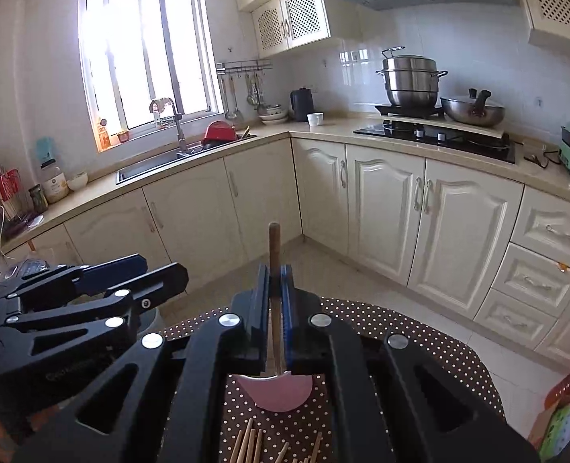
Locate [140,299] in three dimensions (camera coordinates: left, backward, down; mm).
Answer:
(69, -102, 35)

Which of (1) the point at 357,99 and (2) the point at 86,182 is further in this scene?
(1) the point at 357,99

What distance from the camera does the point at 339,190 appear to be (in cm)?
126.2

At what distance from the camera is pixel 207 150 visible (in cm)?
120.1

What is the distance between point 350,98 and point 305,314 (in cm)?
181.8

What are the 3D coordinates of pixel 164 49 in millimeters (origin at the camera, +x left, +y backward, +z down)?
(841, -1237, -1258)

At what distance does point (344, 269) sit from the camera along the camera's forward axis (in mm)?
1431

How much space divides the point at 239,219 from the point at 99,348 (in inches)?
51.92

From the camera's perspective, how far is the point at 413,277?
1084 millimetres

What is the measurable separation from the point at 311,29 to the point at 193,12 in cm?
95.6

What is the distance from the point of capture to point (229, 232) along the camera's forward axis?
4.416 ft

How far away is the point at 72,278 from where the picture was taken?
113 mm

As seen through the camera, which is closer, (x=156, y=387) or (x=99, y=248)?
(x=156, y=387)

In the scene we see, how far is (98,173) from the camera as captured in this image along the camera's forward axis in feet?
3.946

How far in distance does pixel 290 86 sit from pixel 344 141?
3.694 feet

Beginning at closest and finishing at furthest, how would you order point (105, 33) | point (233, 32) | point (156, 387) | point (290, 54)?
1. point (156, 387)
2. point (105, 33)
3. point (233, 32)
4. point (290, 54)

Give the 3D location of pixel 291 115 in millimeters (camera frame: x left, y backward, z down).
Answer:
(-58, -1761, -886)

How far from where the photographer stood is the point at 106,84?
1097mm

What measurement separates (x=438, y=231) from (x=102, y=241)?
4.814ft

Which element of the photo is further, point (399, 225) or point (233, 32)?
point (233, 32)

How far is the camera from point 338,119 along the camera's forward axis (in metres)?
1.509

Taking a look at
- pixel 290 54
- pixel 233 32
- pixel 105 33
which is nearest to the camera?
pixel 105 33

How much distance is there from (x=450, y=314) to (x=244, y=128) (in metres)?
1.742
